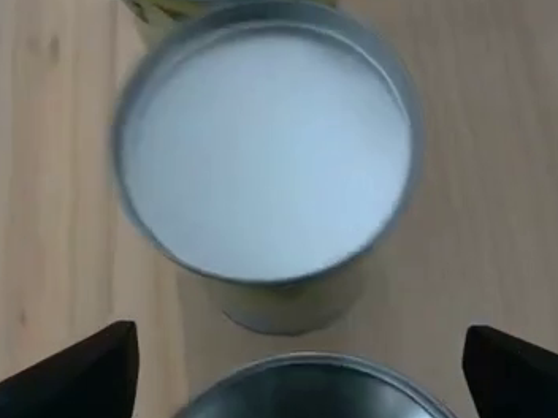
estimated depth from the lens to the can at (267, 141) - 11.3 cm
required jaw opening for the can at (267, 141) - 6.6 cm
